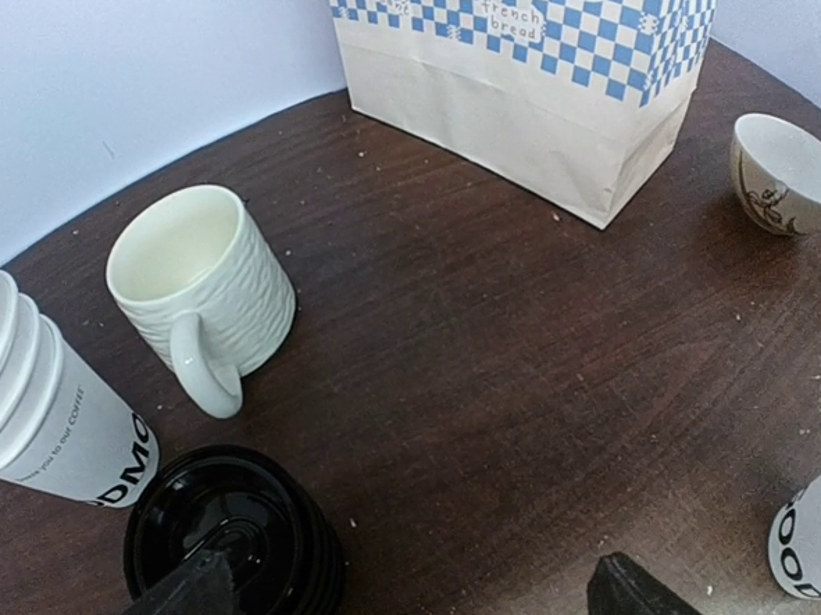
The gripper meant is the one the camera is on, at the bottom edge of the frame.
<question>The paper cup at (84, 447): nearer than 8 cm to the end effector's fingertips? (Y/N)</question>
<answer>N</answer>
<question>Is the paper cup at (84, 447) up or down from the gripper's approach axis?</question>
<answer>down</answer>
